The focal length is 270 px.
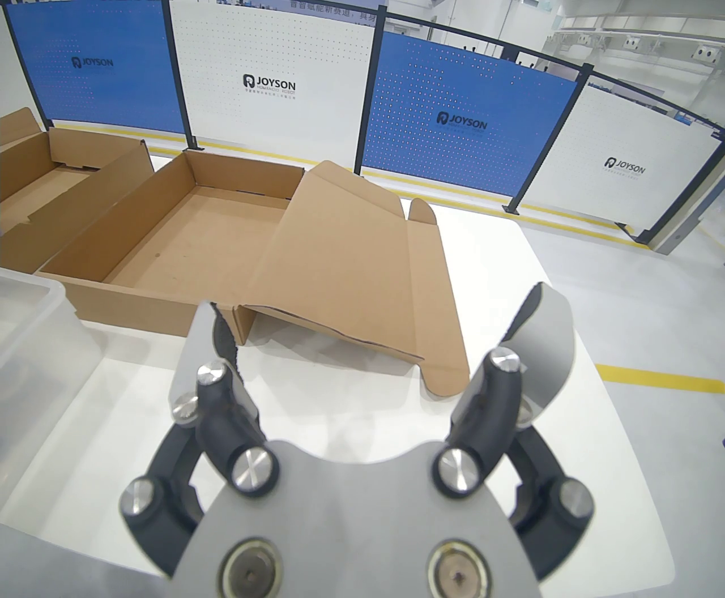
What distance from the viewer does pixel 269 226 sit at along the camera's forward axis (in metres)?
0.45

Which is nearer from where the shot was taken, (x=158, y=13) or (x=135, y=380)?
(x=135, y=380)

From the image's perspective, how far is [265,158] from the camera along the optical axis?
2349mm

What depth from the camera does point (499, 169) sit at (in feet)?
7.45

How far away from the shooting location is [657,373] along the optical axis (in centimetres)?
136.8

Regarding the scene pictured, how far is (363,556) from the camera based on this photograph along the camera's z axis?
0.05 meters

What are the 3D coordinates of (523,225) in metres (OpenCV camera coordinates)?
(1.358, -0.535, 2.248)

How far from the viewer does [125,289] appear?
25.2 centimetres

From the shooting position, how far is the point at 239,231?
430 millimetres

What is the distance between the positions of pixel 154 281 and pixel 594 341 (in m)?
1.96

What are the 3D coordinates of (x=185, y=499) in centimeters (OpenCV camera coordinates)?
(-4.7, 5.6, 6.8)

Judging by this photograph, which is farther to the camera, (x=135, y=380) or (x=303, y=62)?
(x=303, y=62)

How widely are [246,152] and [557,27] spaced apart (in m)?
3.18

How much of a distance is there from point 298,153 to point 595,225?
2869 millimetres

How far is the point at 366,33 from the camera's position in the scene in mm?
1733

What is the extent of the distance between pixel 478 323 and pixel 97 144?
72.7 centimetres

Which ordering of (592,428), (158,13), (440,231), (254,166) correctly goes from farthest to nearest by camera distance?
1. (158,13)
2. (440,231)
3. (254,166)
4. (592,428)

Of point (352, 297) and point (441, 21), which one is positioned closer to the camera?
point (352, 297)

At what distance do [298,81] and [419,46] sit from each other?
89.8cm

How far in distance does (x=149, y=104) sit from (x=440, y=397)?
3092 mm

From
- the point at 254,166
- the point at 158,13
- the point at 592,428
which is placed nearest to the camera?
the point at 592,428

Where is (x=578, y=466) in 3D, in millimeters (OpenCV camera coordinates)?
(226, 186, 266)

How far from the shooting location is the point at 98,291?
9.86 inches
